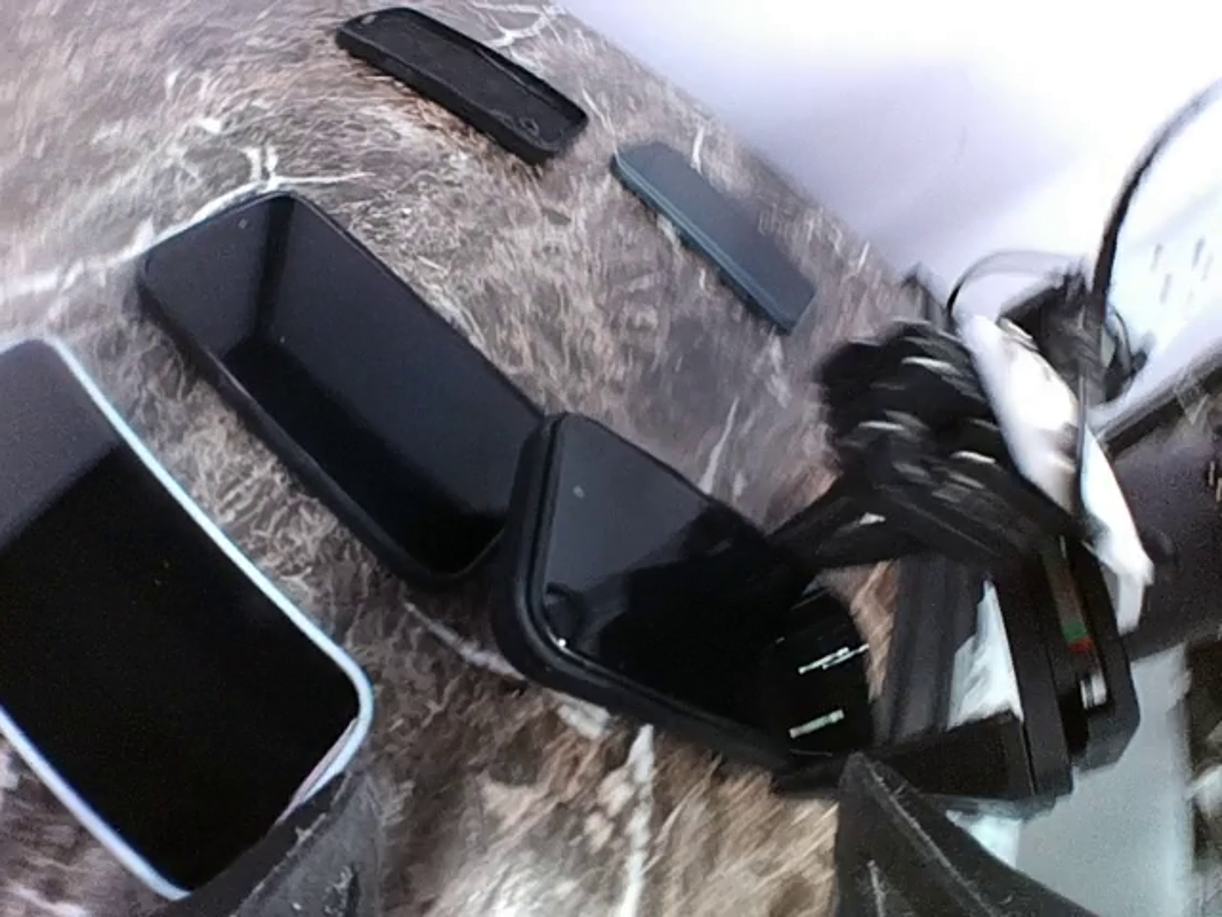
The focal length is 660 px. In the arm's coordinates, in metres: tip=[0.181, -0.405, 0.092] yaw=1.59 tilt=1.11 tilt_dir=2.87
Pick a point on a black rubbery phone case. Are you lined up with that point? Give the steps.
Black rubbery phone case: at (499, 96)
Going straight down, the gripper lands at: (456, 826)
Offset right in the picture ≈ -0.026 m (as if seen from straight overhead; perspective puts the point's pixel right of the landing spot)
Offset up in the picture ≈ 0.354 m
Picture right, in the arm's axes = (cos(yaw), sin(yaw)) = (cos(1.59), sin(1.59)) = (-0.019, 1.000)
Picture up, in the arm's axes = (-sin(yaw), cos(yaw)) = (-1.000, -0.019)
Move = offset right × picture right + offset up × picture up = -0.026 × (-0.019, 1.000) + 0.354 × (-1.000, -0.019) = (-0.354, -0.033) m
New position = tip + move = (0.181, -0.405) + (-0.354, -0.033) = (-0.173, -0.438) m
Length of the move = √((-0.354)² + (-0.033)²) = 0.356 m
Lined up (within 0.02 m)? 0.356 ≥ 0.02, so no
